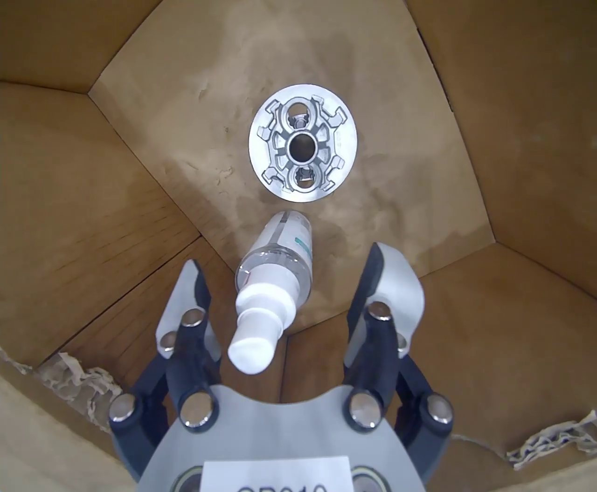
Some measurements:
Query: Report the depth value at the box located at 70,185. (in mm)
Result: 126
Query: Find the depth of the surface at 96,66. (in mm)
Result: 153
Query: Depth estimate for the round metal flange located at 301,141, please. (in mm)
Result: 158
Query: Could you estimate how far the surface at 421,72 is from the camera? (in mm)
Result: 143
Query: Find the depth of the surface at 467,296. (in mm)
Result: 162
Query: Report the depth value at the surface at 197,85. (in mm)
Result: 159
